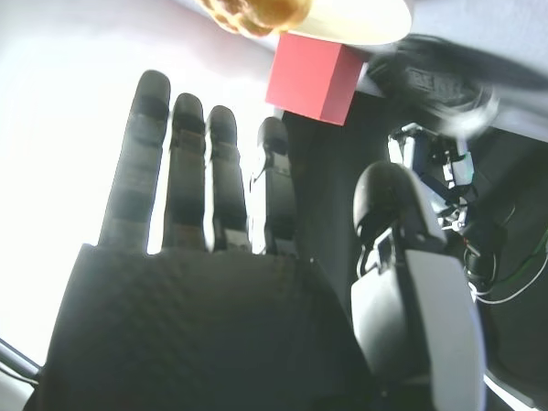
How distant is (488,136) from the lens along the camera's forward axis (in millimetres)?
923

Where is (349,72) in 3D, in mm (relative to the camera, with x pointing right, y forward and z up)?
(126, 519, 223)

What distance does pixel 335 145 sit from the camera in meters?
1.19

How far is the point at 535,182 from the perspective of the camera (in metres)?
0.85

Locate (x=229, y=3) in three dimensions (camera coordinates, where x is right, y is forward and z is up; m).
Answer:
(-0.028, 0.194, 0.125)

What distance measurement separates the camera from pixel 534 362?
0.85m

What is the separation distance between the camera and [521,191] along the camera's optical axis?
87.8cm

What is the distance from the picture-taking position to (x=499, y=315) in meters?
0.91

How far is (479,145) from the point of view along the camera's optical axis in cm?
93.7

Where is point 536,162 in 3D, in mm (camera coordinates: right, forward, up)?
(767, 853, 127)

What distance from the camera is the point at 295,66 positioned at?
1.695 ft

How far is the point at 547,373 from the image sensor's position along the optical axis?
0.83 meters
